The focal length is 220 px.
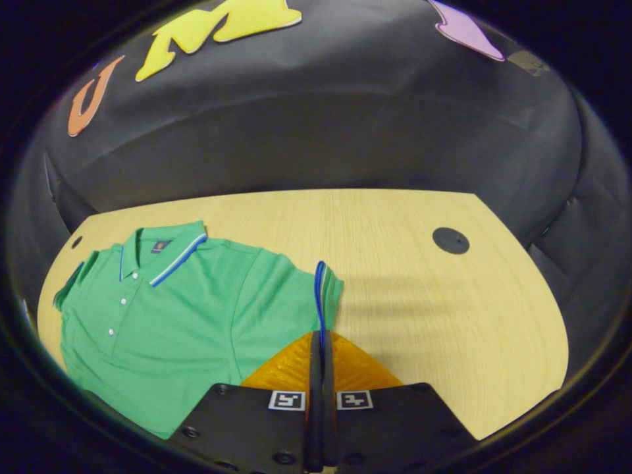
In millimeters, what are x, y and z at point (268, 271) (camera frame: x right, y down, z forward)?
(-50, 42, 218)

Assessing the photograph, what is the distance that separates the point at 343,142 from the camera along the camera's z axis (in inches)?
11.60

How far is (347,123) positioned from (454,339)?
1.089 ft

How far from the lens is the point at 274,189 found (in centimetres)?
37.0

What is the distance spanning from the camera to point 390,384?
7.1 cm

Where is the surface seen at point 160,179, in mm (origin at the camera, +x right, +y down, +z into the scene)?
(-331, -142, 340)

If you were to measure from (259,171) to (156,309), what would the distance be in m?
0.289

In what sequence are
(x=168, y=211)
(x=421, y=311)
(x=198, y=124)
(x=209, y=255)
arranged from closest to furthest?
(x=421, y=311) → (x=209, y=255) → (x=198, y=124) → (x=168, y=211)

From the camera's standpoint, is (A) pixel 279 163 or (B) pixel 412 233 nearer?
(B) pixel 412 233

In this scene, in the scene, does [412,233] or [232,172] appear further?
[232,172]

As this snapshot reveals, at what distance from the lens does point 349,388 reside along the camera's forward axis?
70mm

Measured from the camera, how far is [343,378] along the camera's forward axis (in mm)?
80

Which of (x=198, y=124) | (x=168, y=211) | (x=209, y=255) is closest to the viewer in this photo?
(x=209, y=255)

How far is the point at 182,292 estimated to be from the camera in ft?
0.625

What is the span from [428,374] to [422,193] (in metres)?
0.322

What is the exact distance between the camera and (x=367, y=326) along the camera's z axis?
0.520 ft

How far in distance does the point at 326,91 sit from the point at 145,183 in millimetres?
424

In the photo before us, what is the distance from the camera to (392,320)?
160 mm

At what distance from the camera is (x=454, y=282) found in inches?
7.22

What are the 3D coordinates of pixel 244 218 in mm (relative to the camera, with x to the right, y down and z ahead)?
(-106, -31, 299)

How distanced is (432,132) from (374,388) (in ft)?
1.203

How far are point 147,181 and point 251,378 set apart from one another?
1.592 ft
